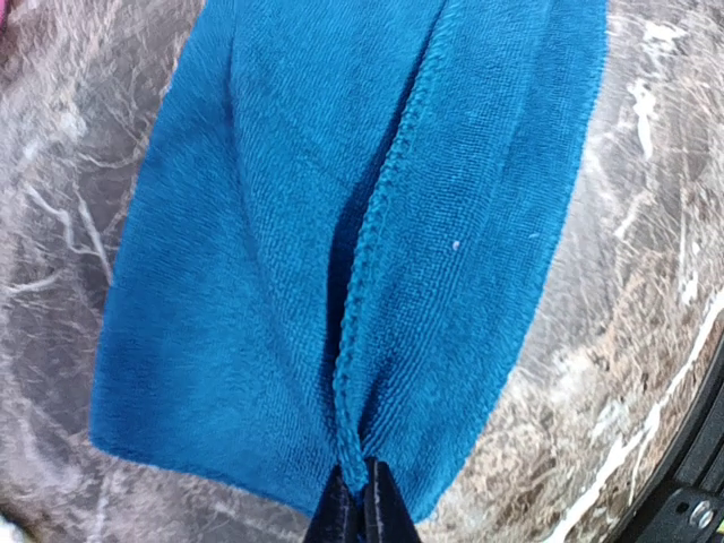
The 3D distance between pixel (246, 382) and pixel (197, 412) comes to two centimetres.
From the viewpoint of this photo, pixel (197, 412) is eleven centimetres away.
From the viewpoint of this photo, pixel (213, 298) is eleven centimetres away.
Measured point to point, pixel (276, 200) and pixel (615, 492) are seventeen centimetres apart.
Straight-line distance, pixel (213, 298) to pixel (276, 439): five centimetres.
The image puts pixel (276, 200) at a depth of ten centimetres.
